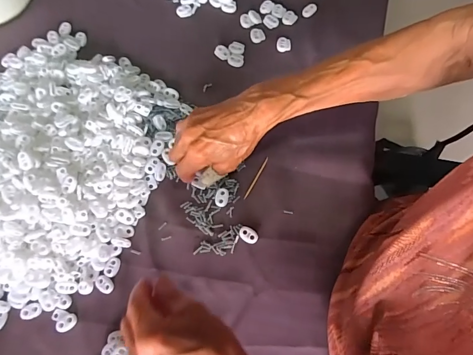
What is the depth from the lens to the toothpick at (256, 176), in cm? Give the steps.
Edges: (268, 157), (244, 199)
Real size across the view ≈ 5.9 cm
Apparent size = √((268 − 244)² + (199 − 157)²) = 48 px
Focal length ≈ 350 px
Distance from the camera = focal length × real size ÷ apparent size = 350 × 5.9 ÷ 48 = 43.0 cm
